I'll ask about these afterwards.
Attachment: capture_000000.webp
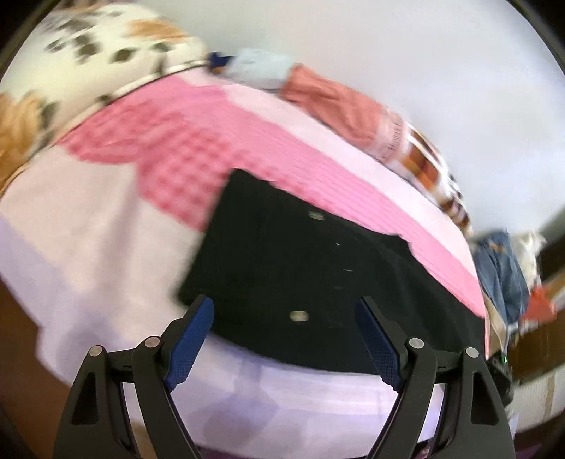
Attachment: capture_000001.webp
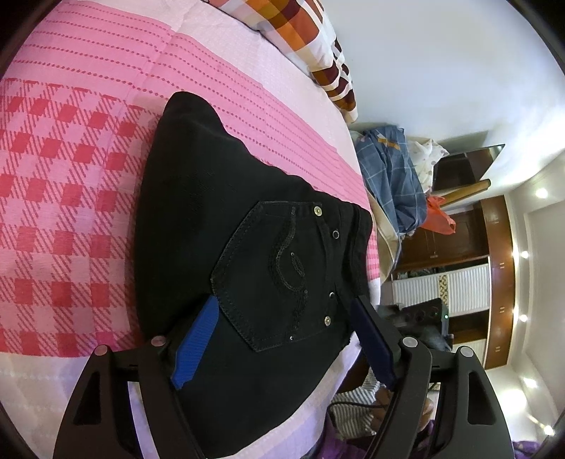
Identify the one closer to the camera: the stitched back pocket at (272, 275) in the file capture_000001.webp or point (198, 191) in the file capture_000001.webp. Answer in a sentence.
Weighing the stitched back pocket at (272, 275) in the file capture_000001.webp against point (198, 191) in the file capture_000001.webp for camera distance, the nearer is point (198, 191) in the file capture_000001.webp.
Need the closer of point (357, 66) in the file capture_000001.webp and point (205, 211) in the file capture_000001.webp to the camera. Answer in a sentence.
Looking at point (357, 66) in the file capture_000001.webp and point (205, 211) in the file capture_000001.webp, the camera sits closer to point (205, 211) in the file capture_000001.webp.
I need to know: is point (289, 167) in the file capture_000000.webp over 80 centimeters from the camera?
no
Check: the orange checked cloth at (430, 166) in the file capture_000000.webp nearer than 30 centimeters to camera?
no
